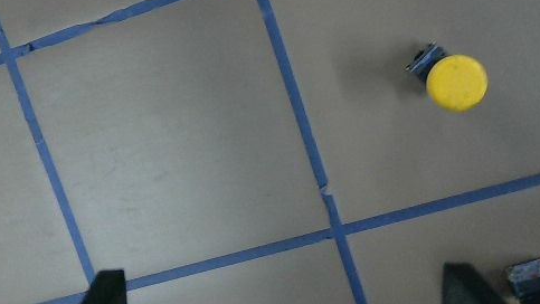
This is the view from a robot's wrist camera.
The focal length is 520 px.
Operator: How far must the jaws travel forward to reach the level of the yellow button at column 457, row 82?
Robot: 0.194 m
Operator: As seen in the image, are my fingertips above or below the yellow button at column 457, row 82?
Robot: below
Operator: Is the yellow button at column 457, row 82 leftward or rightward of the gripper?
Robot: right
